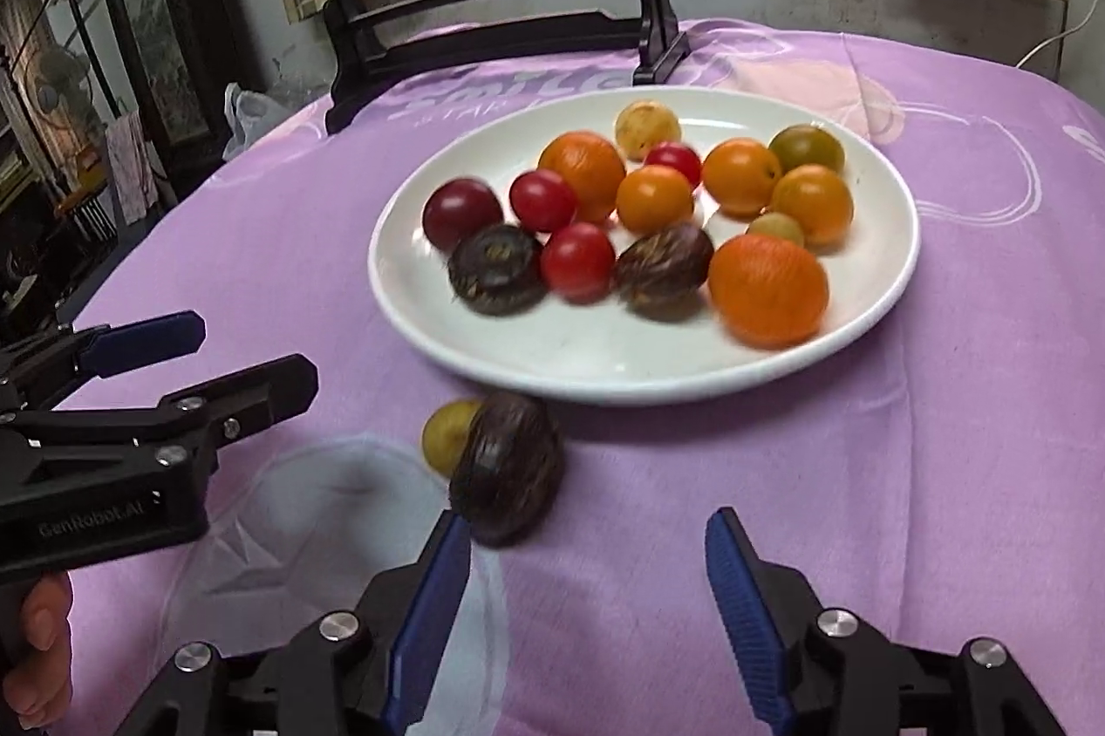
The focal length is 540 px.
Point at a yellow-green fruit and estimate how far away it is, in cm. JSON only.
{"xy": [446, 432], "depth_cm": 17.2}
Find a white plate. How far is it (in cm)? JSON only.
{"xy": [610, 357], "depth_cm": 20.0}
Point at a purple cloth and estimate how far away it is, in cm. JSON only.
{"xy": [1051, 460], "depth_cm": 13.5}
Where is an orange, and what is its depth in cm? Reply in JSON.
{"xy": [770, 289], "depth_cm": 16.9}
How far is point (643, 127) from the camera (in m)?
0.273
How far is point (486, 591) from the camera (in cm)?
15.4
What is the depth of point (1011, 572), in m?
0.119
